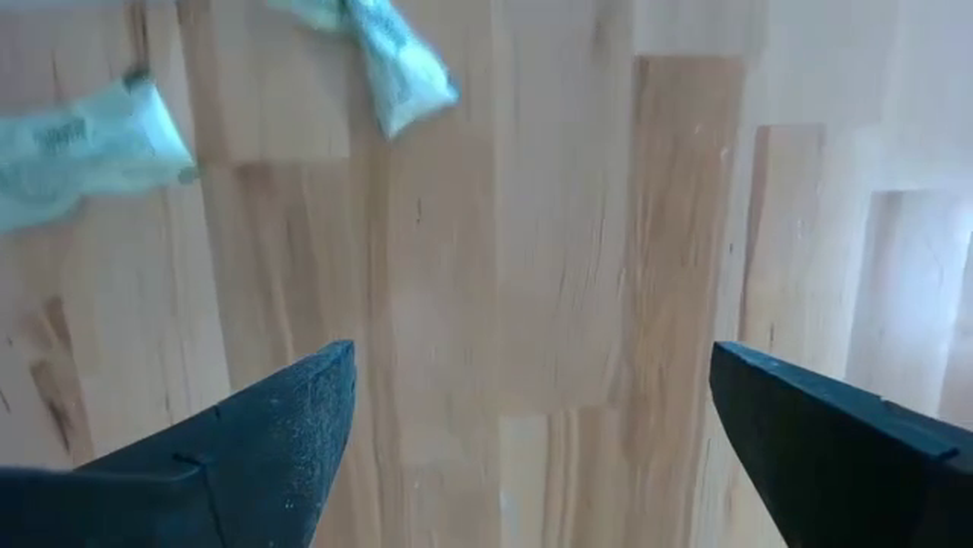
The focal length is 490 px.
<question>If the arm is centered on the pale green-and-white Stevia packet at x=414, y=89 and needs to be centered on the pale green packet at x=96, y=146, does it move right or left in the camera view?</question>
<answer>Left.</answer>
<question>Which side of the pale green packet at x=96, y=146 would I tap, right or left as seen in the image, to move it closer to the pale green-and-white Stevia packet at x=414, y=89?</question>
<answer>Left.</answer>
